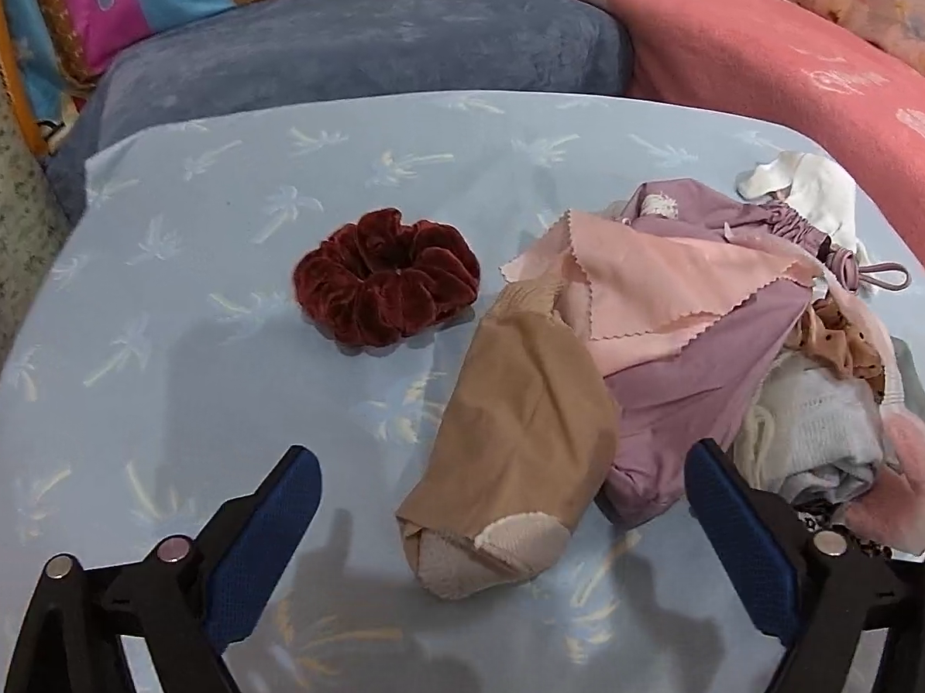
**Question:** The purple drawstring pouch is the target. Which way does the tan stocking have to move in the image to reach it, right or left?
**Answer:** Right.

**Question:** Is the dark red scrunchie narrow enough to fit in the gripper, which opens to 40 millimeters?
**Answer:** No.

**Question:** what sideways direction should the pink cloth near (648, 287) move in to be centred in the image horizontally?
**Answer:** Left.

**Question:** To reach the purple drawstring pouch, which way would the dark red scrunchie need to slide across the image, right or left?
**Answer:** Right.

